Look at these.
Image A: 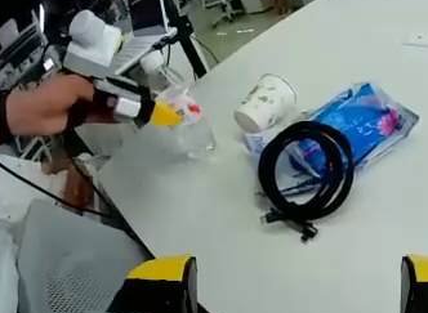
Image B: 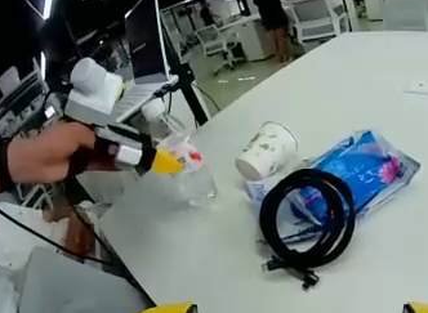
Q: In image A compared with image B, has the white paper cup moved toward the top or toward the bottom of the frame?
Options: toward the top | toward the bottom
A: toward the top
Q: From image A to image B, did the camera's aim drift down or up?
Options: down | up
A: up
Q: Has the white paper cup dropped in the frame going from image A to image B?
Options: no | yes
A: yes
